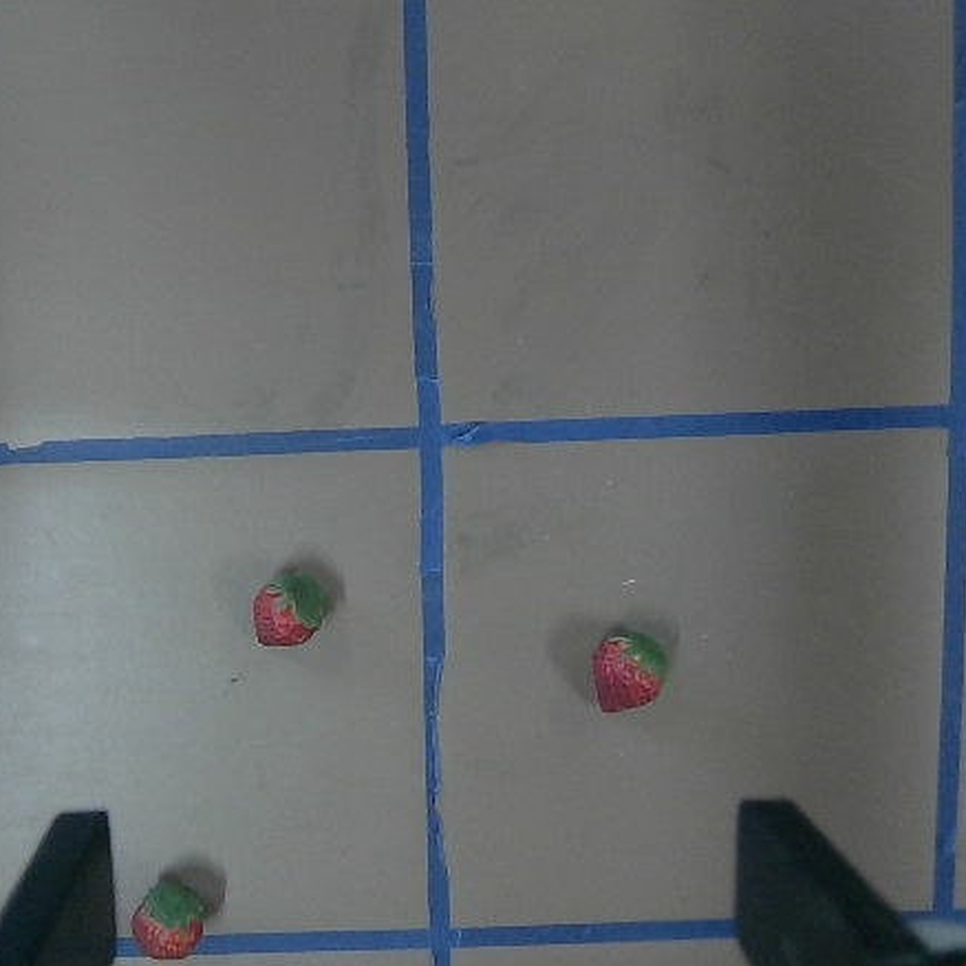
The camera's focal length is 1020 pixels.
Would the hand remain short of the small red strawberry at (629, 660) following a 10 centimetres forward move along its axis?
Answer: yes
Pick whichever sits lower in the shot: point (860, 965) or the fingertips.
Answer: point (860, 965)
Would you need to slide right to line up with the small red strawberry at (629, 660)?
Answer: yes
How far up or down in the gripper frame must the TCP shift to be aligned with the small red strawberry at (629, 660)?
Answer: down: 5.8 centimetres
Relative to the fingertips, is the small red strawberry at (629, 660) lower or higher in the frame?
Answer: higher
